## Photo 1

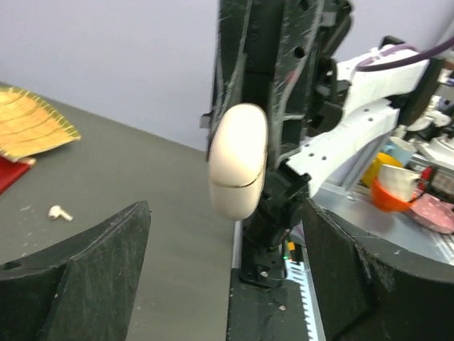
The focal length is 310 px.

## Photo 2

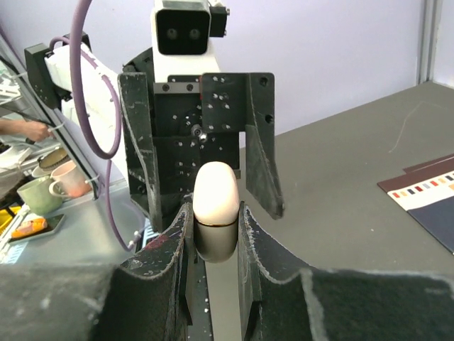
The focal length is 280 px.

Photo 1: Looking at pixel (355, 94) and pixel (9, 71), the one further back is pixel (9, 71).
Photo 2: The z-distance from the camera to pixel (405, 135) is 61.7 cm.
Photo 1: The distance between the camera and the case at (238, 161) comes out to 12.2 cm.
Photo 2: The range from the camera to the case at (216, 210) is 12.3 cm.
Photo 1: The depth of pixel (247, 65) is 21.3 cm.
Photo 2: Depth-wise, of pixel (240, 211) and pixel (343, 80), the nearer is pixel (240, 211).
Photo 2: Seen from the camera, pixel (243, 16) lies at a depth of 66.4 cm.
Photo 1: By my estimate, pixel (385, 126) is 49.4 cm from the camera.
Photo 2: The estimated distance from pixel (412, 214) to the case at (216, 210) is 44.9 cm.
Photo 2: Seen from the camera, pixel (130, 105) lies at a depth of 20.2 cm.
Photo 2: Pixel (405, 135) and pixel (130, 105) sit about 62.8 cm from each other.
